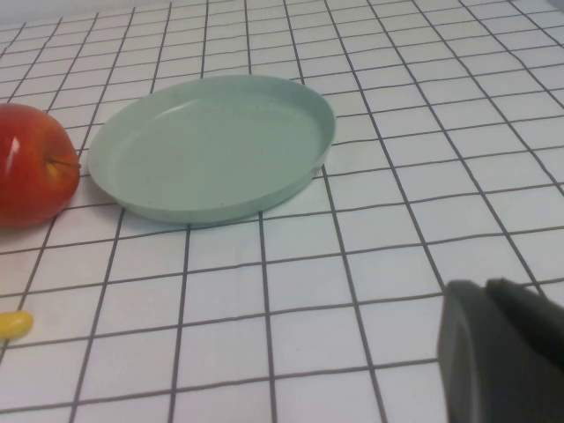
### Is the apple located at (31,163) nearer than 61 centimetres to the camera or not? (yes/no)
Yes

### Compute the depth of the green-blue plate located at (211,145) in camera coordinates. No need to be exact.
43 centimetres

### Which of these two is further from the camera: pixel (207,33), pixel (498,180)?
Pixel (207,33)

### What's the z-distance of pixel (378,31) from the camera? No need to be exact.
57 centimetres

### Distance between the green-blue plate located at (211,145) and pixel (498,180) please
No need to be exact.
22 centimetres

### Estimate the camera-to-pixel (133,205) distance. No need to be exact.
36 centimetres

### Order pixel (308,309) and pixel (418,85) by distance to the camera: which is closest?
Pixel (308,309)

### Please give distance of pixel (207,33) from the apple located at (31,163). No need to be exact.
33 centimetres

